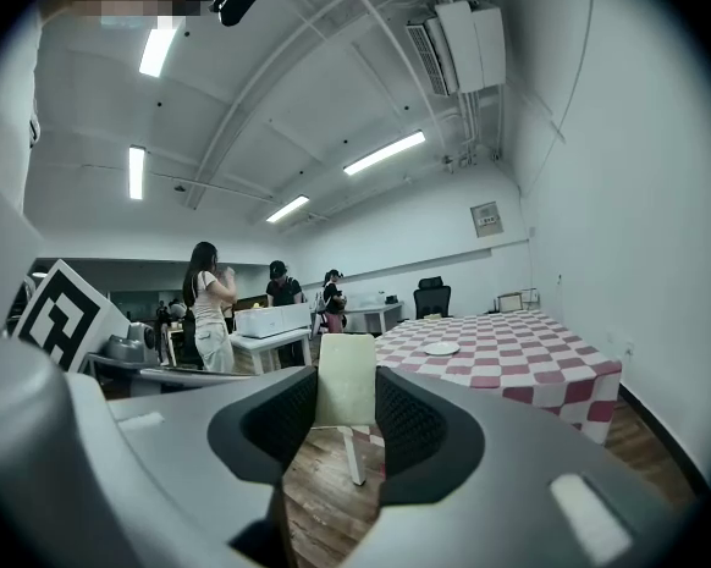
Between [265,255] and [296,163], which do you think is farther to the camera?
[265,255]

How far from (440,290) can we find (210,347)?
8.322ft

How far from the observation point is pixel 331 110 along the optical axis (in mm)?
1913

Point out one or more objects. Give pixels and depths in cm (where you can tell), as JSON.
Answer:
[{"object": "food", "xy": [347, 380]}, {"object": "plate", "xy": [442, 348], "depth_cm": 73.9}]

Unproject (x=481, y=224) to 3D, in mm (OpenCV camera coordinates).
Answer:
(2178, -1017, 2760)

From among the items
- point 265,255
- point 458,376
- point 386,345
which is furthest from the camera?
point 265,255

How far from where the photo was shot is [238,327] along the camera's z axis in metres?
1.602

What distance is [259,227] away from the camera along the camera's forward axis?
468.6cm

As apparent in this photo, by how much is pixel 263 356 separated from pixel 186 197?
3.718 meters

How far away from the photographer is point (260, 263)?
15.298 ft

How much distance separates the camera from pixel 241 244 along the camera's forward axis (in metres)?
4.238

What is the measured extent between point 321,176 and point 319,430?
11.862 feet

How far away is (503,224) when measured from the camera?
8.355ft

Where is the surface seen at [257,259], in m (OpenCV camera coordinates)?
(-2.648, -0.656, 4.590)

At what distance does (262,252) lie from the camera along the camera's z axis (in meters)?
4.724

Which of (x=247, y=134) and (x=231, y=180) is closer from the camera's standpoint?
(x=247, y=134)

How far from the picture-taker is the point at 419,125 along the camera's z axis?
79.62 inches

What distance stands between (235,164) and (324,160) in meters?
1.568
